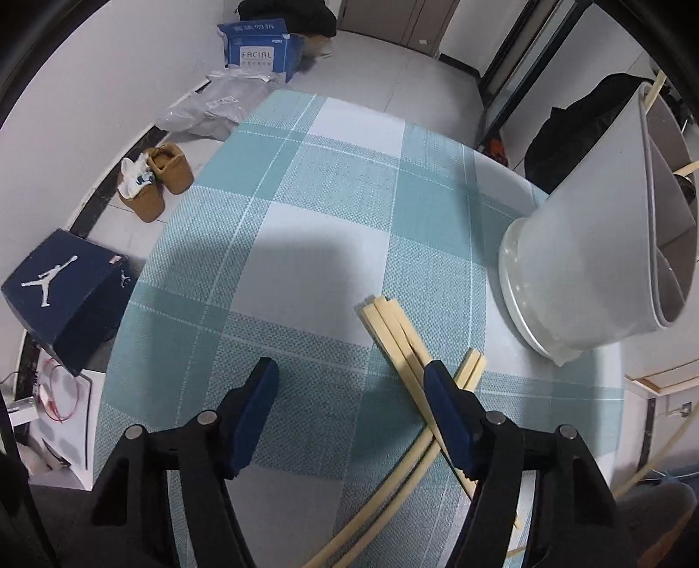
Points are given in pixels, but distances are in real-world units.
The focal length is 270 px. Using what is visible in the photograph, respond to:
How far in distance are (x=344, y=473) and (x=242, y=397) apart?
0.067 metres

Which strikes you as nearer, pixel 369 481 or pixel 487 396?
pixel 369 481

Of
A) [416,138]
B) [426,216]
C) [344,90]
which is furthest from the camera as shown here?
[344,90]

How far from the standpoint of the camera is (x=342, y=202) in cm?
16.1

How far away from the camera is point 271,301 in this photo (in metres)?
0.132

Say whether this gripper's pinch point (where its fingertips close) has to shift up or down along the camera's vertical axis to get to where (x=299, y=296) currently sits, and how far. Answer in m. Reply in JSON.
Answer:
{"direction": "up", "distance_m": 0.035}

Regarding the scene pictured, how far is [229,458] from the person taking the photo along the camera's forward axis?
0.062 metres

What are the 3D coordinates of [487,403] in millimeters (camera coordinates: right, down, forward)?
(84, 63, 137)

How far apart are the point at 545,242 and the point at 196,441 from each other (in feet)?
0.599

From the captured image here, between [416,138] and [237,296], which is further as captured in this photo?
[416,138]

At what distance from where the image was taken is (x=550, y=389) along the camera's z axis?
15.0 cm

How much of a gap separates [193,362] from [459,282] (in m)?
0.158

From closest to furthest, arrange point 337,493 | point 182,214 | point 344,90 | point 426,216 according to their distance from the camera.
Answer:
point 337,493, point 182,214, point 426,216, point 344,90

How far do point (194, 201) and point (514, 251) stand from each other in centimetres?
20.6

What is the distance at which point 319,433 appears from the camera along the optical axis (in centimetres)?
11.6

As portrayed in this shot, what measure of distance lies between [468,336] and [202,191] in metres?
0.188

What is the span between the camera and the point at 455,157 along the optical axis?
203mm

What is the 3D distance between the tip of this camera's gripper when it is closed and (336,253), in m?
0.063

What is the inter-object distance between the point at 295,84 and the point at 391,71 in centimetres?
64.3

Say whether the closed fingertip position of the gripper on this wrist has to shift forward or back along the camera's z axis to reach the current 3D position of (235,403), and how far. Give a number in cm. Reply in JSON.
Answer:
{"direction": "back", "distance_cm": 5.0}

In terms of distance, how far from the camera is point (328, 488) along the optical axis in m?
0.107

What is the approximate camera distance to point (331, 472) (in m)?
0.110

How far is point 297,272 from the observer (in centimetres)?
14.0

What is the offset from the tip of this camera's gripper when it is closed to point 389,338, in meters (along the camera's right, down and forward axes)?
(0.021, -0.014, 0.003)

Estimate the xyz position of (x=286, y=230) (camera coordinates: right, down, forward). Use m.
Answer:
(-0.035, -0.038, 0.147)

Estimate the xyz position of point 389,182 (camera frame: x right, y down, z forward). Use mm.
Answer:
(29, -81, 175)
